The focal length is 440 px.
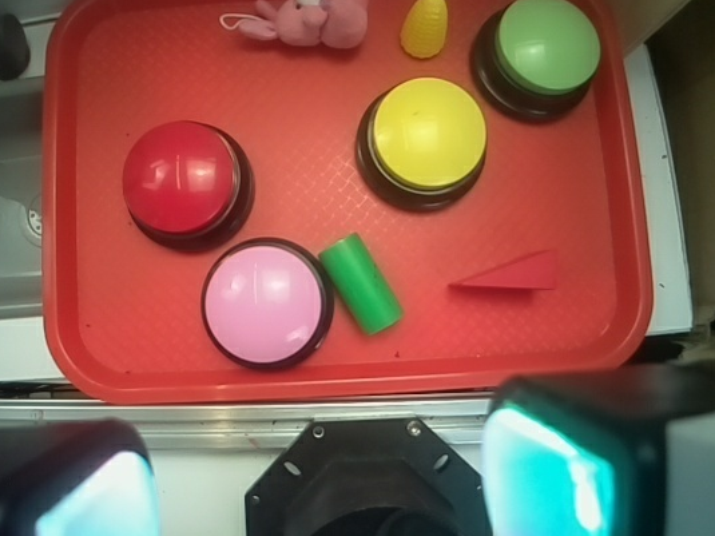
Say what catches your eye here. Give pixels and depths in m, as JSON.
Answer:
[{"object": "red tray", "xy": [80, 350], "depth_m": 0.280}, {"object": "red wedge", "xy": [507, 277], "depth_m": 0.284}, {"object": "red button", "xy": [182, 181], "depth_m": 0.267}]

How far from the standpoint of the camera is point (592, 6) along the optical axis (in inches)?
12.80

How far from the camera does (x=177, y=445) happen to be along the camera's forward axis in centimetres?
27.9

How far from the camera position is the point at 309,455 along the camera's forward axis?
259 mm

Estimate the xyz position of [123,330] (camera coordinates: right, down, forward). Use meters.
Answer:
(-0.160, 0.042, 0.287)

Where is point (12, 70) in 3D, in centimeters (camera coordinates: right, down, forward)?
(-25.8, -15.1, 30.1)

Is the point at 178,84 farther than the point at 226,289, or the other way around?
the point at 178,84

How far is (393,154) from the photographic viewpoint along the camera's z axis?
0.919 ft

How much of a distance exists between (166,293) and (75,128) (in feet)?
0.456

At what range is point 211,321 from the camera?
0.264 meters

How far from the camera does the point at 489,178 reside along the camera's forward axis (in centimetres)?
31.7

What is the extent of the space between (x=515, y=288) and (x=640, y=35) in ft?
0.668

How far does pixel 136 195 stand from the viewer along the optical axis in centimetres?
27.1

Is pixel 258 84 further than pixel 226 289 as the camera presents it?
Yes

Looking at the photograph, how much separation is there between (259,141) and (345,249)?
10.4 cm

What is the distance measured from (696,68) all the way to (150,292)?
42.6 centimetres

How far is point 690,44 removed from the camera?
1.055ft
